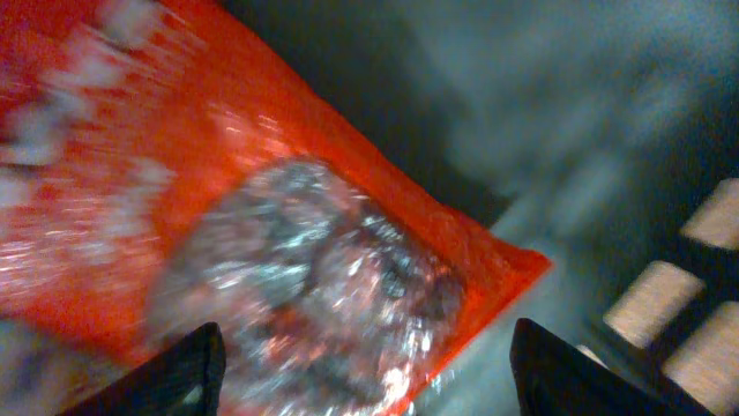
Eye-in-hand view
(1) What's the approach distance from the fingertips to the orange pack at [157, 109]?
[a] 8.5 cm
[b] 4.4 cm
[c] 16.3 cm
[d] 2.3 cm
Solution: [b]
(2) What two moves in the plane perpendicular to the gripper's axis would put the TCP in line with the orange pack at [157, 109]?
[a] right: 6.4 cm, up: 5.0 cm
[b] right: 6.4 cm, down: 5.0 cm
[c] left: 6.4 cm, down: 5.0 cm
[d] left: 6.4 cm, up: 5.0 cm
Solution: [d]
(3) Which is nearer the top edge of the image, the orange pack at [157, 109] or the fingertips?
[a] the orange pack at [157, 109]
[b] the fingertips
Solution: [a]
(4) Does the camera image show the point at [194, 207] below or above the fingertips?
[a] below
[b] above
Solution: [b]
